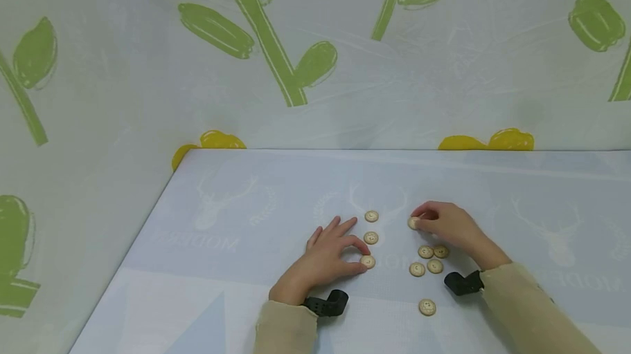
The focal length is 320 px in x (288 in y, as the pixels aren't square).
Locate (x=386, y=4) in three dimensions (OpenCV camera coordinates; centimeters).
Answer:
(10.9, -29.3, 47.8)

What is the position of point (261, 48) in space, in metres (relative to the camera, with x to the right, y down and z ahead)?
(-0.089, -0.242, 0.557)

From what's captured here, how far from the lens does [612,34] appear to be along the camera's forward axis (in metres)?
0.473

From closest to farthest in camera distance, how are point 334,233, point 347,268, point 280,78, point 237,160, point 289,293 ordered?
1. point 289,293
2. point 347,268
3. point 334,233
4. point 280,78
5. point 237,160

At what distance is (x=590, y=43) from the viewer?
0.484m

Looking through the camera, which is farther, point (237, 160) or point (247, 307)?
point (237, 160)

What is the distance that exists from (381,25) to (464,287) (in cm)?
46.2

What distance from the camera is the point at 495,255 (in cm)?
41.0

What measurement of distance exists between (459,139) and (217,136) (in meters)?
0.515

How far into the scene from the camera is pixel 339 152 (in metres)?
0.716

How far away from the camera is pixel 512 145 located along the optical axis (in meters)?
0.648

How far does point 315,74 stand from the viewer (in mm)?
586

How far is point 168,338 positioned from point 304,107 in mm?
464

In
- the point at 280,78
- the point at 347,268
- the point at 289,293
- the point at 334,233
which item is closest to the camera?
the point at 289,293

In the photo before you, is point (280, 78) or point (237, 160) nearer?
point (280, 78)

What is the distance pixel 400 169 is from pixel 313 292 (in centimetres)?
33.1

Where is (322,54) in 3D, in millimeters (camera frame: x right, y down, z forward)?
(13, -235, 555)

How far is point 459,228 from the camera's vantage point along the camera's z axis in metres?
0.446

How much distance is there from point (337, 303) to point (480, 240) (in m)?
0.219

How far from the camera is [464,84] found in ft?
1.836

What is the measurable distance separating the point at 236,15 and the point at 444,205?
1.541 feet

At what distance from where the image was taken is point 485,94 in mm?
572
